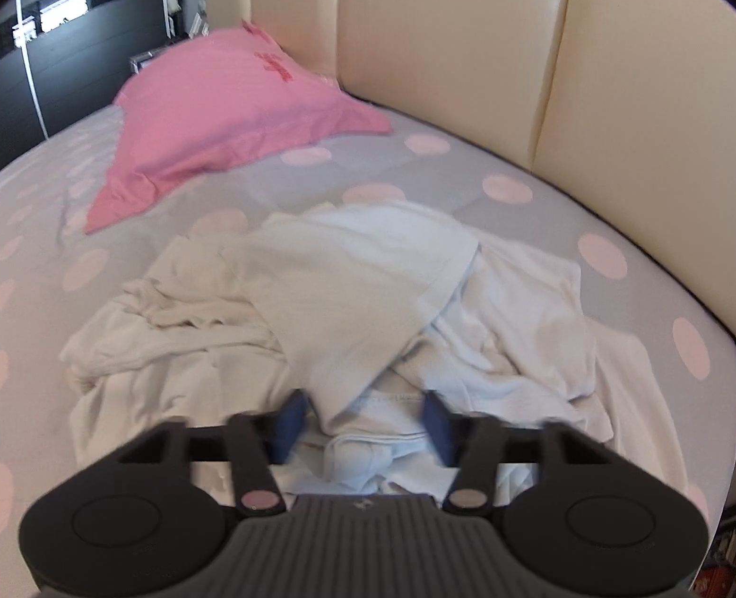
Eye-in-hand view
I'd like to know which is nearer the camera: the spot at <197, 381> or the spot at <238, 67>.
spot at <197, 381>

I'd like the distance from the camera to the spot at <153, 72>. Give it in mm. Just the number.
561

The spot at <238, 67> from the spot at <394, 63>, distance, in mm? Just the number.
273

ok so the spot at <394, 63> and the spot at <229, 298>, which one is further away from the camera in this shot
spot at <394, 63>

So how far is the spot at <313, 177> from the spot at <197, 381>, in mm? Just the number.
331

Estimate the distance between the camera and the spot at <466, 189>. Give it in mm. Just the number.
419

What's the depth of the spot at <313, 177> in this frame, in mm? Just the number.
430

